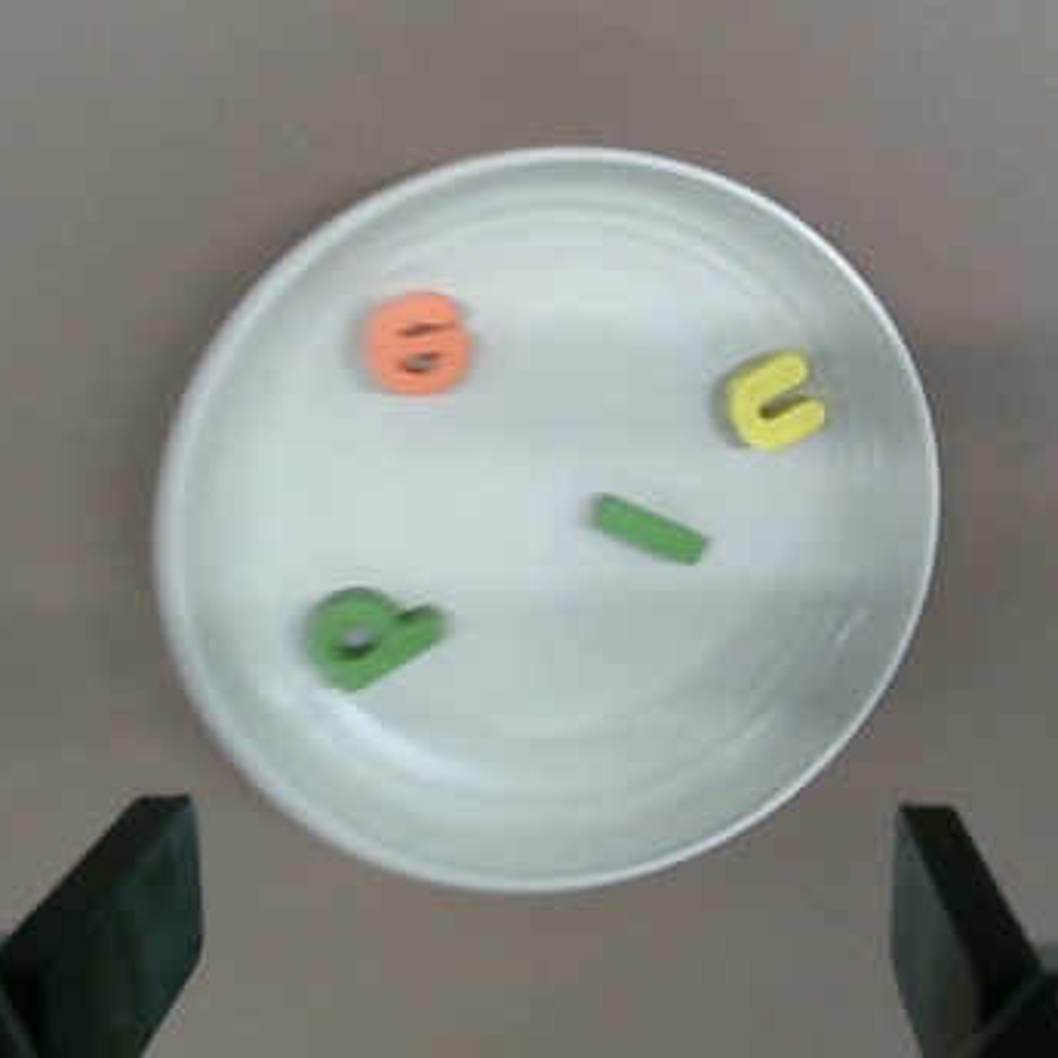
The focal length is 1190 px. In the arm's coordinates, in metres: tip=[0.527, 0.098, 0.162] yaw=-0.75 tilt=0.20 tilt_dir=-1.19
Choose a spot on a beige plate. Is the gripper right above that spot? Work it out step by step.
Beige plate: pixel (570, 718)
Going straight down, the gripper lands at: (480, 506)
Offset right in the picture: about 0.022 m
Offset up in the picture: about -0.065 m
Picture right, in the arm's axes = (cos(yaw), sin(yaw)) = (cos(-0.75), sin(-0.75)) = (0.732, -0.682)
Picture up, in the arm's axes = (-sin(yaw), cos(yaw)) = (0.682, 0.732)
Move = offset right * picture right + offset up * picture up = 0.022 * (0.732, -0.682) + (-0.065) * (0.682, 0.732) = (-0.028, -0.063) m
Target = tip + move = (0.527, 0.098) + (-0.028, -0.063) = (0.499, 0.035) m
Length of the move = sqrt((-0.028)^2 + (-0.063)^2) = 0.069 m
Lined up (within 0.02 m)? 0.069 >= 0.02, so no
